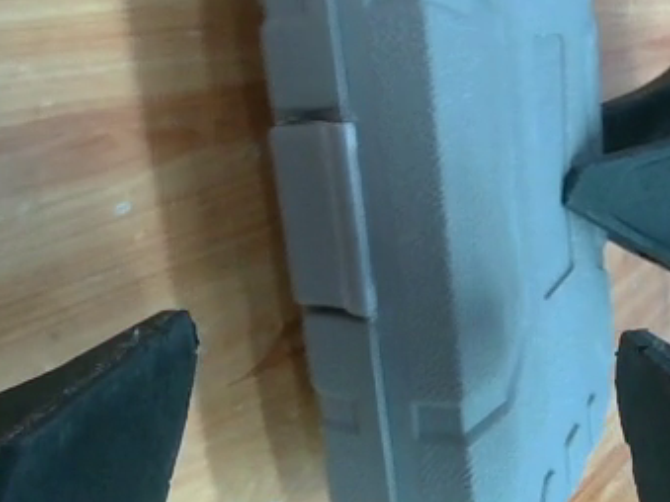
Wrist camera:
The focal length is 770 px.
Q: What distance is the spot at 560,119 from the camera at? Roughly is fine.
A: That's 20 centimetres.
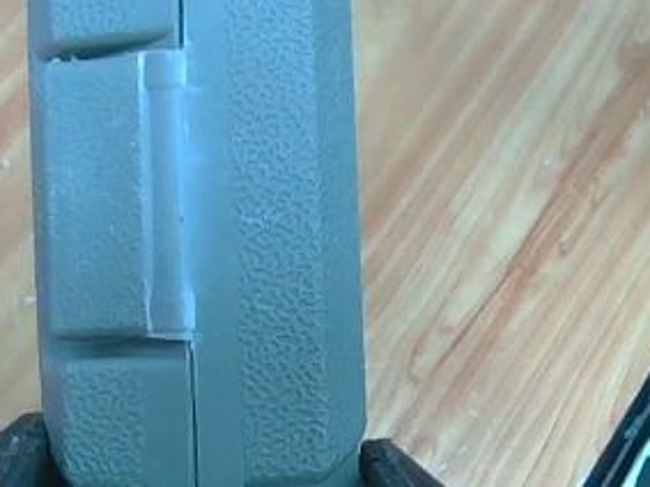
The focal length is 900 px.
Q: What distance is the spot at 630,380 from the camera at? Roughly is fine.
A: That's 36 centimetres.
